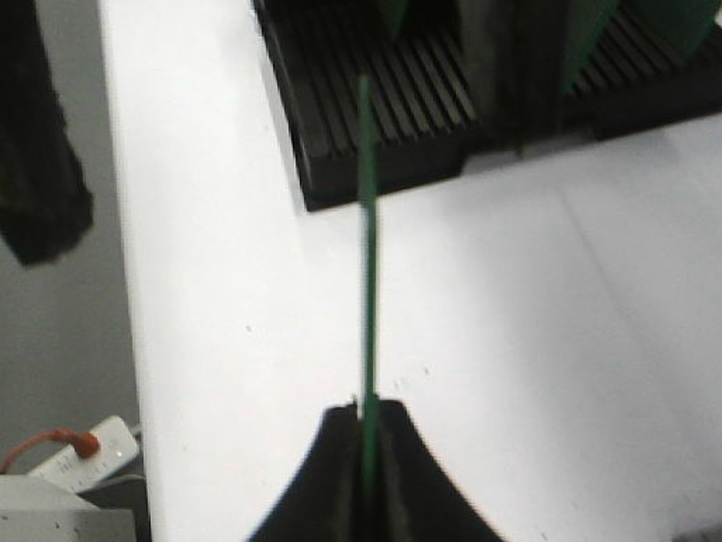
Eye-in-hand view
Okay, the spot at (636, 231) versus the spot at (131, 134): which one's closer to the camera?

spot at (636, 231)

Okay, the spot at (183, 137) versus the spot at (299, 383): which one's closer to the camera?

spot at (299, 383)

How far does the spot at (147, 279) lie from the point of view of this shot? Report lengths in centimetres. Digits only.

38.0

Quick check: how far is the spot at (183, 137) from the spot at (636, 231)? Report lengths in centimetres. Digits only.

27.4

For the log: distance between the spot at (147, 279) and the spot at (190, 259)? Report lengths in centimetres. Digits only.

2.6

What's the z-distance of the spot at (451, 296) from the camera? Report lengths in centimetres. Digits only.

36.5

